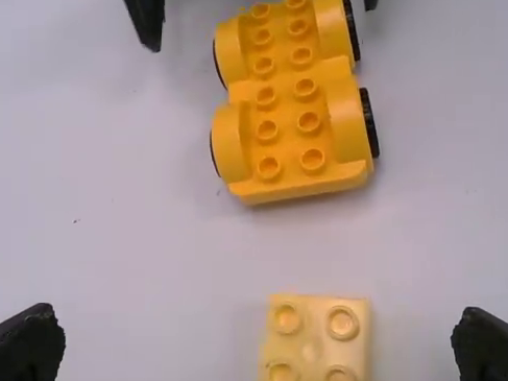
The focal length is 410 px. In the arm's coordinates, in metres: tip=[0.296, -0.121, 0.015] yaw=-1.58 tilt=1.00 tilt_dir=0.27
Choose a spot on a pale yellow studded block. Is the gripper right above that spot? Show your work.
Pale yellow studded block: pixel (313, 377)
Spot straight below the gripper: (298, 343)
Offset right in the picture ≈ 0.004 m
Offset up in the picture ≈ -0.010 m
Picture right, in the arm's axes = (cos(yaw), sin(yaw)) = (cos(-1.58), sin(-1.58)) = (-0.009, -1.000)
Picture up, in the arm's axes = (-sin(yaw), cos(yaw)) = (1.000, -0.009)
Move = offset right · picture right + offset up · picture up = 0.004 · (-0.009, -1.000) + (-0.010) · (1.000, -0.009) = (-0.010, -0.004) m
New position = tip + move = (0.296, -0.121) + (-0.010, -0.004) = (0.286, -0.125) m
Length of the move = √((-0.010)² + (-0.004)²) = 0.011 m
Lined up (within 0.02 m)? 0.011 < 0.02, so yes
